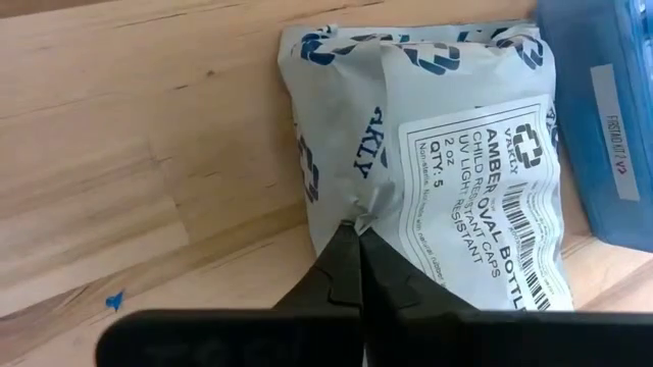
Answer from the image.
whats closer to the camera pixel <615, 102> or pixel <274, 158> pixel <274, 158>
whats closer to the camera the blue box at <602, 112> or pixel <115, 115> pixel <115, 115>
whats closer to the camera pixel <19, 233> or pixel <540, 271> pixel <19, 233>
the depth at pixel <212, 157>? (Unit: centimetres) Just the number. 11.1
What's the camera's distance to pixel <530, 168>? (Unit: centimetres) Just the number. 12.2
How far is pixel <530, 168> located from the blue box at <602, 112>? (Unit: centimetres) Just the number. 8.3
Report the point-to-point distance between pixel <274, 158> and pixel <615, 102>. (Unit: centimetres) Just the number. 16.8
